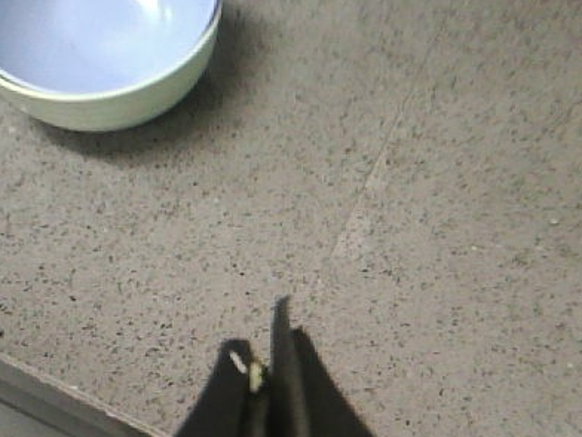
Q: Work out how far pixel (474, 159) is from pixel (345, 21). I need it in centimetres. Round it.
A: about 12 centimeters
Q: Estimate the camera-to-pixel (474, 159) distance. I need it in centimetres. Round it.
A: about 39 centimeters
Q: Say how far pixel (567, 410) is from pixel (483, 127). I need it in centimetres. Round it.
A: about 15 centimeters
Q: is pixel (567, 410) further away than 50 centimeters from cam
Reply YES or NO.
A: NO
